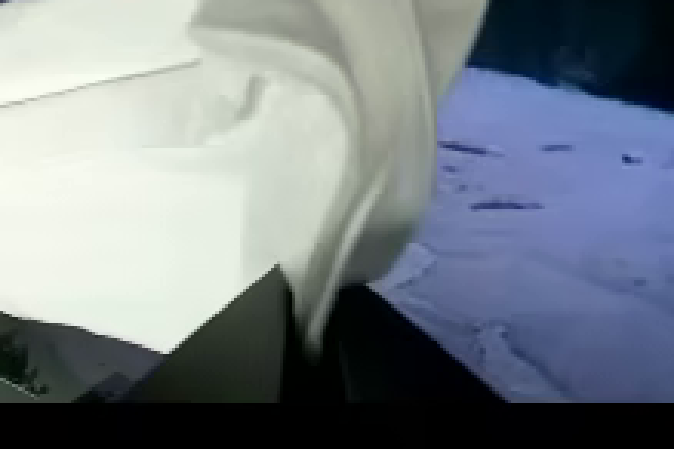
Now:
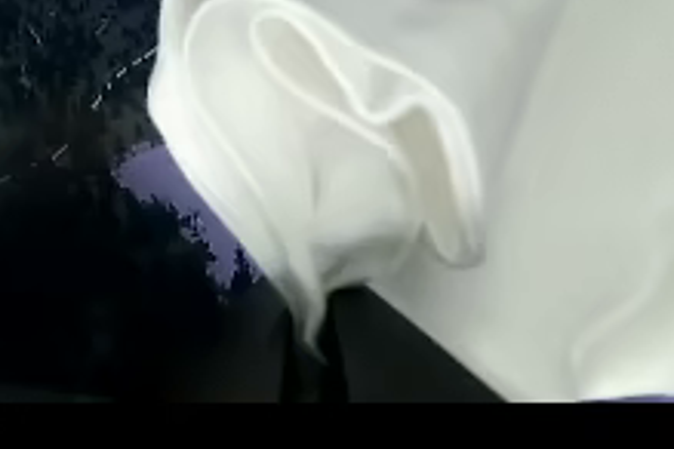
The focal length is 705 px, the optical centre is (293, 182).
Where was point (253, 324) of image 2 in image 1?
on the gripper
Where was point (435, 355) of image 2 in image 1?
on the gripper
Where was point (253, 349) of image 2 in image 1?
on the gripper
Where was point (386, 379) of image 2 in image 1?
on the gripper
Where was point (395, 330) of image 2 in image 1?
on the gripper
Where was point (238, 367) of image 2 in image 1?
on the gripper
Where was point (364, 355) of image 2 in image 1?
on the gripper
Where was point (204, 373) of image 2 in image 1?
on the gripper
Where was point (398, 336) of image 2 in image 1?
on the gripper
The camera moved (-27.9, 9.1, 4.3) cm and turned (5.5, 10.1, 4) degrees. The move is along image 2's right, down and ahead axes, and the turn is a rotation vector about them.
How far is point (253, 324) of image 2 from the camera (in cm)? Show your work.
In image 1: it moves with the camera, so can't triangulate
Depth ~ 12.5 cm
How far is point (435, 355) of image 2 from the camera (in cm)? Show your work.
In image 1: it moves with the camera, so can't triangulate
Depth ~ 11.6 cm
